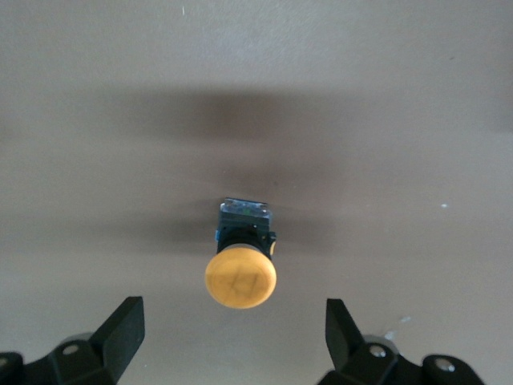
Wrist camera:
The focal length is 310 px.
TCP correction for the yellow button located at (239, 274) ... Right: 0.1 cm; up: 1.7 cm
